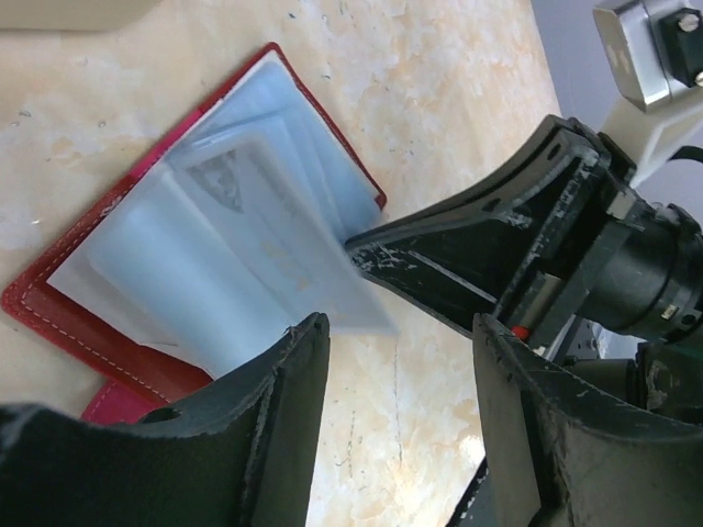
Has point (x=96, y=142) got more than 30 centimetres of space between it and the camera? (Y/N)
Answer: N.
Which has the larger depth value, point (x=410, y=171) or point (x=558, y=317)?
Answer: point (x=410, y=171)
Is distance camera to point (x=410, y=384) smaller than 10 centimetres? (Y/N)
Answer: N.
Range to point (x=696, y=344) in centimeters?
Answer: 19.7
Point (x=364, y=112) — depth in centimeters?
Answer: 28.3
